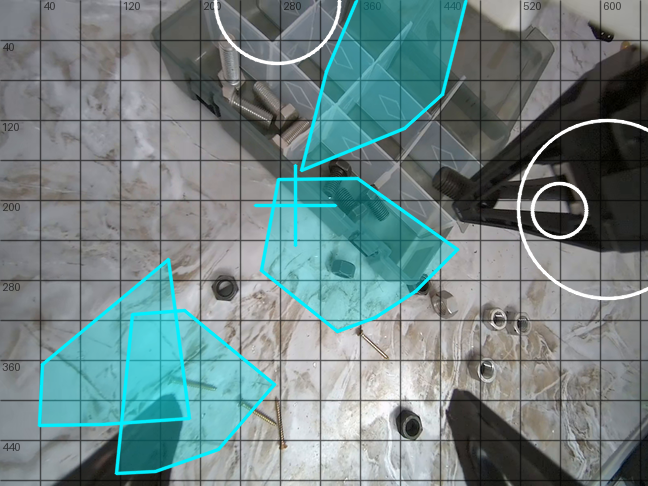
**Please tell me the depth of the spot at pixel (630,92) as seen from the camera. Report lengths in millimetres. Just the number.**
117

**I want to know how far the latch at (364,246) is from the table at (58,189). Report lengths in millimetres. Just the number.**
270

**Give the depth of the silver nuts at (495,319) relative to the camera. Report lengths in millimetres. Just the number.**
309

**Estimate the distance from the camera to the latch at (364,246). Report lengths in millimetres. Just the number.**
247

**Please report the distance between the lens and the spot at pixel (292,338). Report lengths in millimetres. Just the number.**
255

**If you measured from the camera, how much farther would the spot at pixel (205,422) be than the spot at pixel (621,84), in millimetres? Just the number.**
107

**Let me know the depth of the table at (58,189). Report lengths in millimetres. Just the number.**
233

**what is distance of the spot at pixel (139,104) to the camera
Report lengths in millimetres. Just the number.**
263

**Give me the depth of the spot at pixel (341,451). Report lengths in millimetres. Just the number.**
246

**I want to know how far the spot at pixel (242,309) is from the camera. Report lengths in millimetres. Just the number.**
250

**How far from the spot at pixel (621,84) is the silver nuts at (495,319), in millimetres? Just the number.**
247

